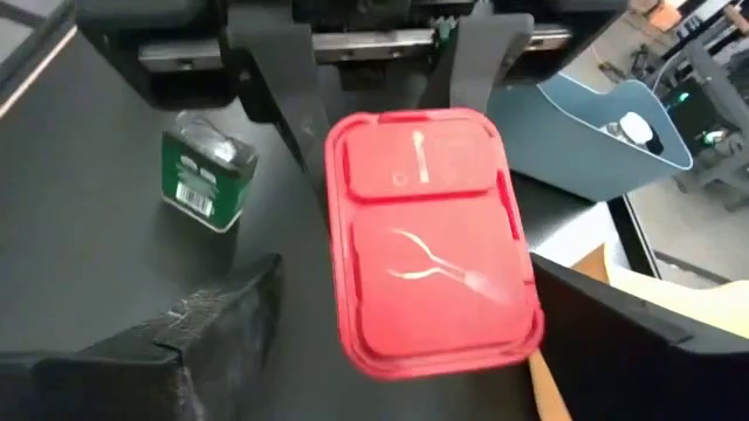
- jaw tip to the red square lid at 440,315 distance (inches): 1.2
